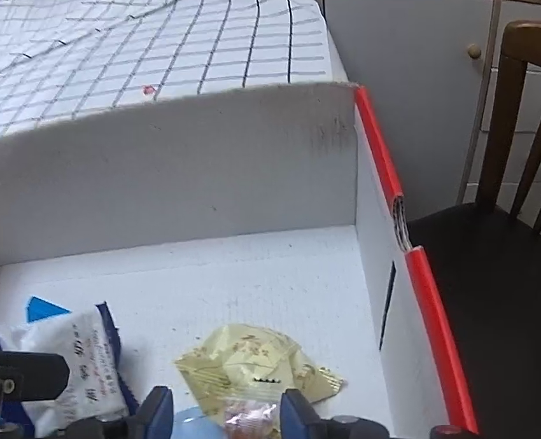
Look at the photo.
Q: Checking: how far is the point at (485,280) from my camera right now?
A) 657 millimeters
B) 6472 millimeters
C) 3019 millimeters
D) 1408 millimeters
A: A
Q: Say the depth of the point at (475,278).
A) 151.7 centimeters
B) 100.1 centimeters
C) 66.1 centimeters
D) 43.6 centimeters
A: C
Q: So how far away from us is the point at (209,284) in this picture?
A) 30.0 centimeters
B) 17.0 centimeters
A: A
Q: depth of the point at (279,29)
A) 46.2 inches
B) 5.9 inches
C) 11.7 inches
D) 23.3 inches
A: D
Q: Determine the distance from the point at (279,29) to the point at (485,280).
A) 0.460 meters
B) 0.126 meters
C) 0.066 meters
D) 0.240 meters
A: A
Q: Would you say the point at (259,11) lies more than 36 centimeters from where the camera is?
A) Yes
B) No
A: A
